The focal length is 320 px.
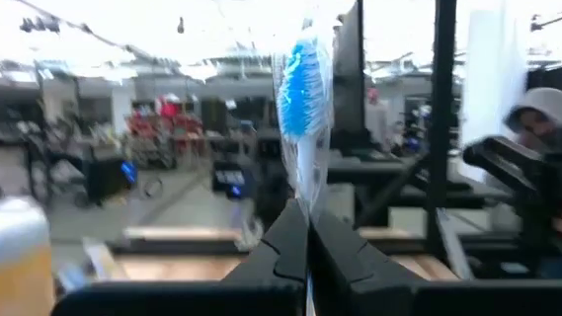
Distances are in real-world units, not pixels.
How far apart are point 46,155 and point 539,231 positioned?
474.9 cm

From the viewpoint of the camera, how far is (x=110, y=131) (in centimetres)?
462.3

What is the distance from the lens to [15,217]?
12.68 inches

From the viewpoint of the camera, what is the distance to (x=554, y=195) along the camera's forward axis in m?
0.685

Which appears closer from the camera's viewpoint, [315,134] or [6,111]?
[315,134]

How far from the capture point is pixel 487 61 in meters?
2.832

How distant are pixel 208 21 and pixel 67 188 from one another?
296.4 centimetres

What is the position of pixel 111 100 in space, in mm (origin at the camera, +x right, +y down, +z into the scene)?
(-2463, -837, 4567)

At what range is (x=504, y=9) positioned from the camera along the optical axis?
2.726 meters

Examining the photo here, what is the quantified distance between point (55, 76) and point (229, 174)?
4.715 metres

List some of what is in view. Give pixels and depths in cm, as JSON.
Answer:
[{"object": "plastic-wrapped toothbrush", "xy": [301, 96], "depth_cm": 9.7}]

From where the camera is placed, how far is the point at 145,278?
0.636 meters

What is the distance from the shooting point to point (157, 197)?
15.185 feet

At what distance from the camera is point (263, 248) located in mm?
72

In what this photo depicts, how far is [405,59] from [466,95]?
146.0 centimetres

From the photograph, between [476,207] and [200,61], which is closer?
[476,207]

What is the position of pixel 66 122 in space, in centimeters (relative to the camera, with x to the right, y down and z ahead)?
(-286.5, -46.9, 418.8)

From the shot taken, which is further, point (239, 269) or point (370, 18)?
point (370, 18)
